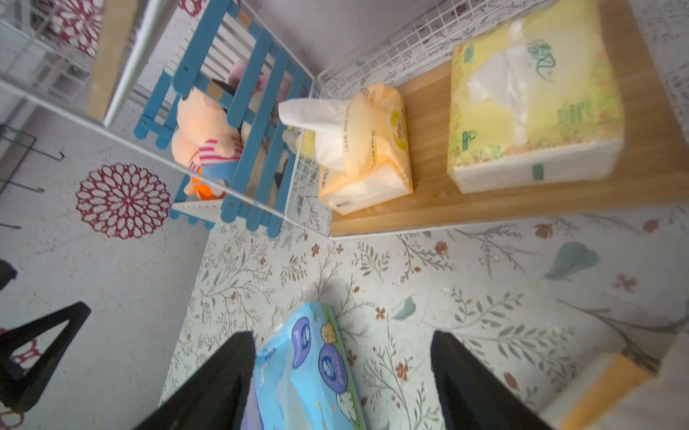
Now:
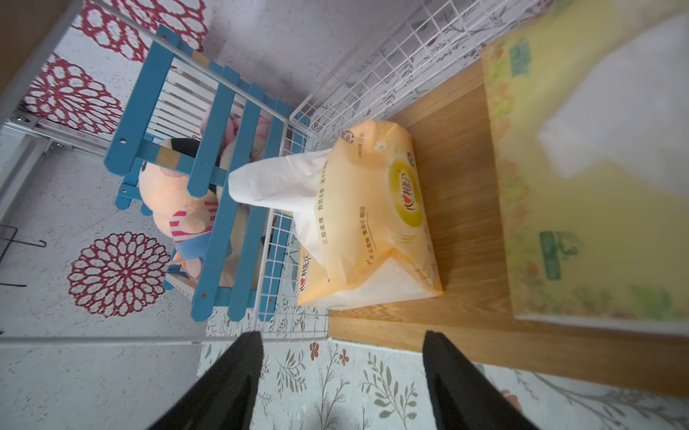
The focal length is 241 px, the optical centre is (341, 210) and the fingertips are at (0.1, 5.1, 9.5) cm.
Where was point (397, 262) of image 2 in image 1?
[390, 166]
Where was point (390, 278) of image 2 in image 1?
[384, 176]
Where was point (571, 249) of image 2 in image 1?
[473, 137]
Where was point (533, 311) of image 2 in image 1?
[455, 167]
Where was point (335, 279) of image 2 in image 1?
[350, 175]
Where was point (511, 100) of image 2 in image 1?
[461, 74]
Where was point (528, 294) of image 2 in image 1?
[454, 160]
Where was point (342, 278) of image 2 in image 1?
[356, 173]
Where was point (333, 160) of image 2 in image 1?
[354, 104]
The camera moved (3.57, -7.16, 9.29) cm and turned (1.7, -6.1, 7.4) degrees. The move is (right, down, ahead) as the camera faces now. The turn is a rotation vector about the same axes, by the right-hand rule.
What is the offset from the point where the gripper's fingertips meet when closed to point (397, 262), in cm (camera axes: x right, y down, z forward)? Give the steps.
In image 1: (390, 166)
Lens distortion: small, but non-square pixels can throw off triangulation
Depth by eye ≈ 14.2 cm
Right of the camera ≈ 3.3 cm
Down from the camera ≈ 2.8 cm
Offset = (right, down, depth) − fingertips = (3.3, 2.8, 14.2) − (0.1, 5.1, 9.5) = (3.2, -2.3, 4.7) cm
Would closing now pinch that exact spot? no
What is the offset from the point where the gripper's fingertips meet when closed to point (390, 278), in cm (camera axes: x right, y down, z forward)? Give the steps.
In image 1: (384, 176)
Lens distortion: small, but non-square pixels can throw off triangulation
Depth by eye ≈ 14.5 cm
Right of the camera ≈ 3.0 cm
Down from the camera ≈ 3.8 cm
Offset = (right, down, depth) − fingertips = (3.0, 3.8, 14.5) − (0.1, 5.1, 9.5) = (2.9, -1.3, 5.0) cm
Would closing now pinch that exact spot? no
